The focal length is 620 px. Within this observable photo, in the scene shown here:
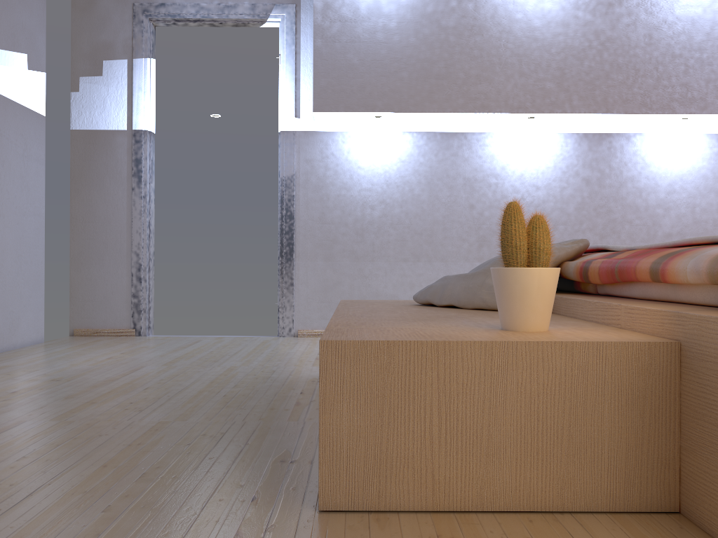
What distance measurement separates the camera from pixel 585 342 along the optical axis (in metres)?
1.11

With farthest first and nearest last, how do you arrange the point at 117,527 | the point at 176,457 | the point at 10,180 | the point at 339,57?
1. the point at 339,57
2. the point at 10,180
3. the point at 176,457
4. the point at 117,527

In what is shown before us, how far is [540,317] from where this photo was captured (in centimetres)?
127

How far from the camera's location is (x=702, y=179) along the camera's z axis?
395 cm

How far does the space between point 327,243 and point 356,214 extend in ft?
0.87

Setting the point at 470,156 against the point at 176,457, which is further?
the point at 470,156

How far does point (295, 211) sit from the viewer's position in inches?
155

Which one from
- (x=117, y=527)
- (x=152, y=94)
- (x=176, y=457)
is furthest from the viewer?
(x=152, y=94)

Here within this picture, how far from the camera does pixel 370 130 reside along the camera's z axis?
3.95m

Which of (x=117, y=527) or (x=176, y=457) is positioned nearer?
(x=117, y=527)

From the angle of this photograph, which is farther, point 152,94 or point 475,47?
point 152,94

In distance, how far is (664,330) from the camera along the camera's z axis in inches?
45.9

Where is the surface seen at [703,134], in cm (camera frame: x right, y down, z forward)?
(219, -86, 395)

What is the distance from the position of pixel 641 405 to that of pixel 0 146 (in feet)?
10.5

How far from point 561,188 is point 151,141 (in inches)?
104

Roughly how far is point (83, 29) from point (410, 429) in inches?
151

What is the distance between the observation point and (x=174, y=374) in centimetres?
254

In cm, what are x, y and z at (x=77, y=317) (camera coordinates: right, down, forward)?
(-178, 31, 394)

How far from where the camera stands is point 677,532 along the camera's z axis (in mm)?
1023

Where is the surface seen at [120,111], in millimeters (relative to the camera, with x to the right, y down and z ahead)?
(-1508, -1002, 3940)

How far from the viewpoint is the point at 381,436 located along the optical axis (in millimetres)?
1104

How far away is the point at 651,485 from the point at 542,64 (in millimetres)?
3131

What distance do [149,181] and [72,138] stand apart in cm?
55
